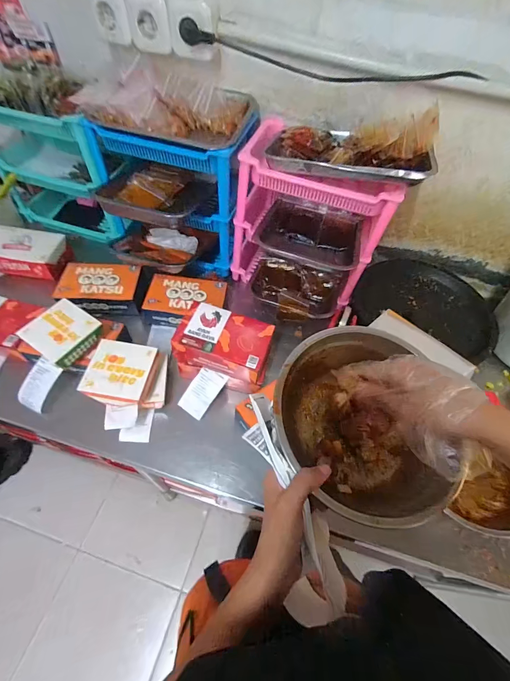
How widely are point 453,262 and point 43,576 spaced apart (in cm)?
184.6

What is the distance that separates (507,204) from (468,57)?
1.007 ft

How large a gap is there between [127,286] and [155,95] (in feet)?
1.269

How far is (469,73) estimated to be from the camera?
22.14 inches

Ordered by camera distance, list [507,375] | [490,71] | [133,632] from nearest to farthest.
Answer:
[490,71] < [507,375] < [133,632]

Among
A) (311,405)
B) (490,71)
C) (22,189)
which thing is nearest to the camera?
(311,405)

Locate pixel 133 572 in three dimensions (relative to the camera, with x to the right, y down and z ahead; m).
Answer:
(-0.444, 0.846, 1.180)

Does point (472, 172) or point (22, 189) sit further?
point (22, 189)

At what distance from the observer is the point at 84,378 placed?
1.862ft

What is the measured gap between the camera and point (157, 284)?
75.2 centimetres

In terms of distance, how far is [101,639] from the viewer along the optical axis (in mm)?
1114

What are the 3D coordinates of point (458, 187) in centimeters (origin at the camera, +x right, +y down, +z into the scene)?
(44.5, -33.4, 70.3)

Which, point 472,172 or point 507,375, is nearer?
point 472,172

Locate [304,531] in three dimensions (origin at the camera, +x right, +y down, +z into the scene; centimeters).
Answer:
(4.7, 18.2, 30.7)

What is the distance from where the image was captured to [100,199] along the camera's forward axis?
2.096 feet

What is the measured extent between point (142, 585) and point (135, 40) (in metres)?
1.566

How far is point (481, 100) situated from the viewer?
0.585 m

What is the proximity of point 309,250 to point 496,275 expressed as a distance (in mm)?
516

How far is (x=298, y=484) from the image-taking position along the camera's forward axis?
307 mm

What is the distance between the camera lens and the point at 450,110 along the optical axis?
0.610 meters

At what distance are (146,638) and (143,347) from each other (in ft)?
3.720

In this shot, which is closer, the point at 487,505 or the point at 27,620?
the point at 487,505

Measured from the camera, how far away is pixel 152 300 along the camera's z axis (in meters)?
0.724
